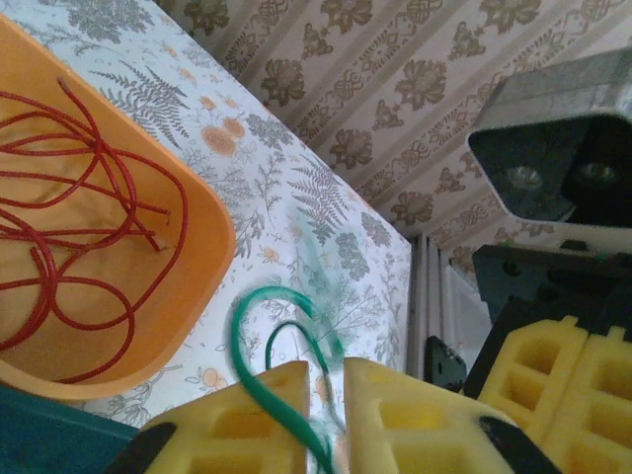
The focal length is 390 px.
Give the depth of the orange bowl at <202, 247> relative to the camera.
The photo places the orange bowl at <202, 247> at a depth of 0.271 metres.
Which one is deeper in the image, the surface at <272, 244> or the surface at <55, 426>?
Of the surface at <55, 426> and the surface at <272, 244>, the more distant from the viewpoint is the surface at <272, 244>.
Which is nearer to us in this shot, the surface at <61, 40> or the surface at <39, 291>?
Of the surface at <61, 40> and the surface at <39, 291>, nearest the camera position is the surface at <39, 291>.
Using depth, how far is the orange bowl at <202, 247> from the surface at <272, 244>?
distance from the orange bowl at <202, 247> to the surface at <272, 244> is roughly 0.118 metres
Which one is less deep in the scene, the surface at <298, 257> or the surface at <460, 185>?
Of the surface at <298, 257> and the surface at <460, 185>, nearest the camera position is the surface at <298, 257>.
Depth estimate for the surface at <410, 246>, please.
Looking through the camera, the surface at <410, 246> is about 0.592 metres away.
